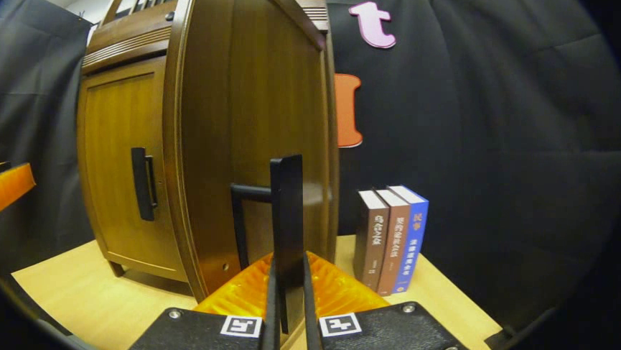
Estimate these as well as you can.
Please tell me whether the spot at pixel (375, 178) or the spot at pixel (141, 110) is farther from the camera.
Options: the spot at pixel (141, 110) | the spot at pixel (375, 178)
Answer:
the spot at pixel (375, 178)
How far is the spot at pixel (120, 126) from me, looking through this camera?
Options: 41 mm | 99 mm | 154 mm | 63 mm
Answer:
154 mm
The spot at pixel (370, 42) and the spot at pixel (375, 178): distance?
Options: 1353 mm | 303 mm | 640 mm | 143 mm
Answer:
303 mm
The spot at pixel (146, 205) and the spot at pixel (370, 42): which of them is farther from the lens?
Options: the spot at pixel (370, 42) | the spot at pixel (146, 205)
Answer:
the spot at pixel (370, 42)
Let me check the distance from the spot at pixel (466, 162) to the spot at pixel (120, 126).
Options: 623 mm | 350 mm
Answer:
623 mm
Less than 200 mm between the lens and the spot at pixel (398, 183)?
Options: No | Yes
Answer:
No
Can you estimate how far the spot at pixel (141, 110) is from the spot at pixel (398, 183)?
Options: 440 mm | 793 mm
Answer:
440 mm
Are the camera and the spot at pixel (466, 162) separated by more than 720 mm?
Options: Yes | No
Answer:
No
